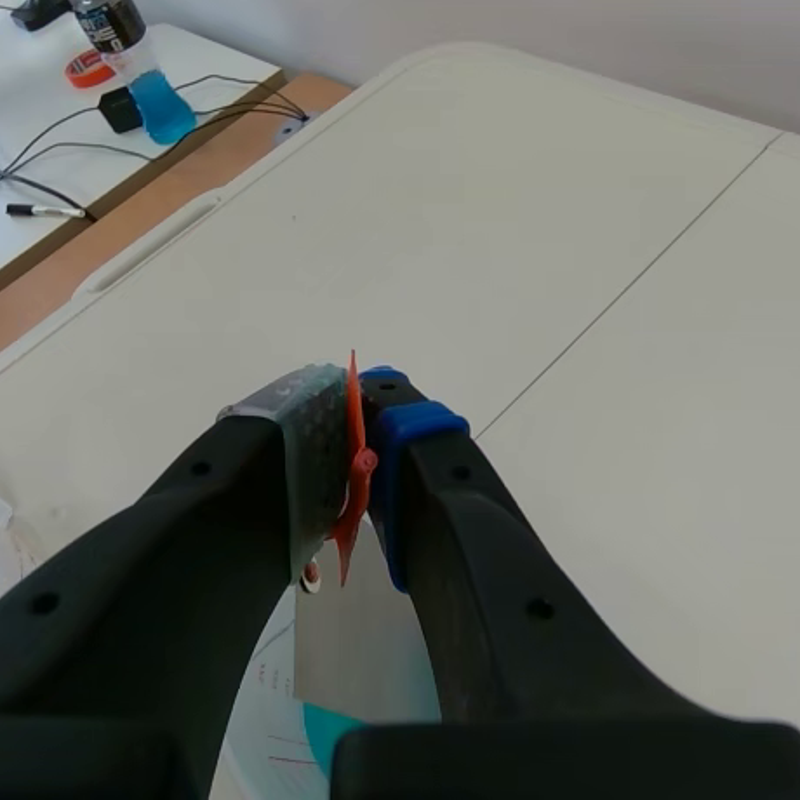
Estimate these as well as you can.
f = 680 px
Query: Is the blue liquid at column 169, row 117's width under 8cm? Return a boolean.
Result: True
Query: Find the distance between the blue liquid at column 169, row 117 and the camera. Report lengths in cm. Roughly is fine. Leave out the unit.
Result: 92
